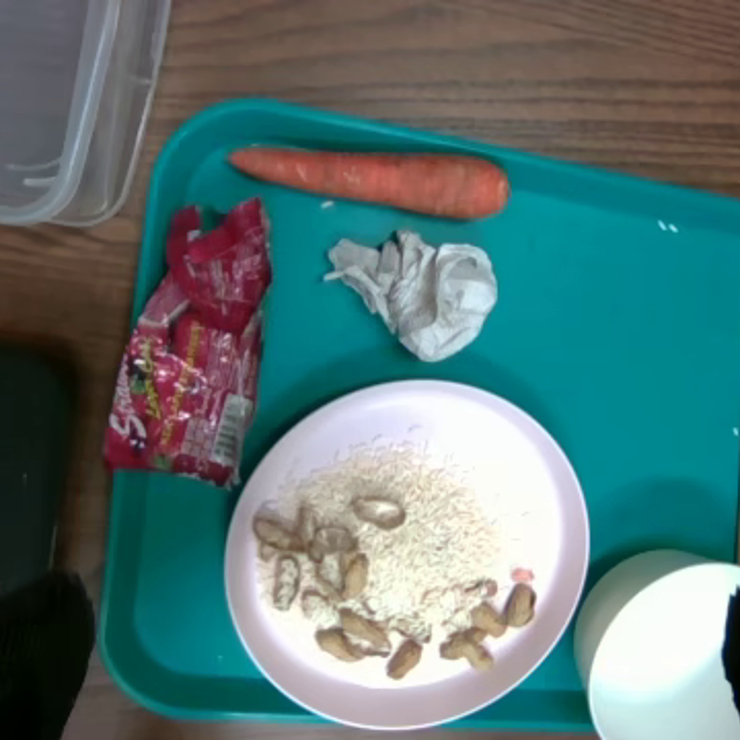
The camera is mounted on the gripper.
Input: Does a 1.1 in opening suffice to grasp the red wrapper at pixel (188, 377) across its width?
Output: no
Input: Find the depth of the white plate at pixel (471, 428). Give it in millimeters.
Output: Looks like 342 mm.
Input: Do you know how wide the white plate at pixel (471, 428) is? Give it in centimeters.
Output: 18.6 cm, roughly.
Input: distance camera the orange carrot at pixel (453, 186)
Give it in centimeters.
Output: I'd estimate 30.5 cm.
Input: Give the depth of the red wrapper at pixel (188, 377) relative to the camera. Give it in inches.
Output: Roughly 11.8 in.
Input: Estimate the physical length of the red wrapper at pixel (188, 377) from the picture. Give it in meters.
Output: My estimate is 0.112 m.
